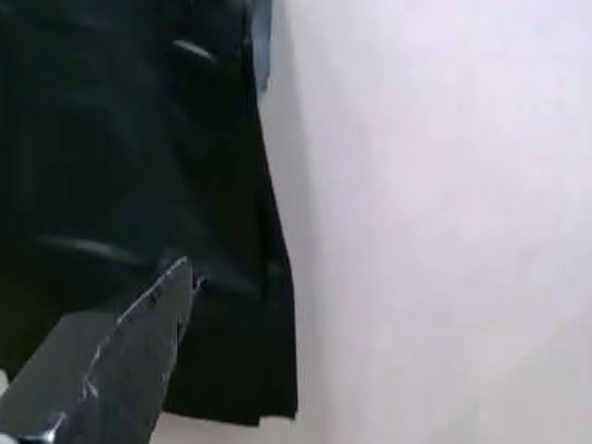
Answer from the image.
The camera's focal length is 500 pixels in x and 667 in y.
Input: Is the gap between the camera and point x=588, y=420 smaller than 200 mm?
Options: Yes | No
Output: No
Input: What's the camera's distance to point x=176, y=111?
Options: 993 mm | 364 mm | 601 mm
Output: 364 mm
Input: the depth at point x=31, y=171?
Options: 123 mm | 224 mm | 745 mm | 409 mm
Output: 409 mm
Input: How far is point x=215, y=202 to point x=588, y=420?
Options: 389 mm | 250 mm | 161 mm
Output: 389 mm
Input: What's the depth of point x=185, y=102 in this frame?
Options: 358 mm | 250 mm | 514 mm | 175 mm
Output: 358 mm
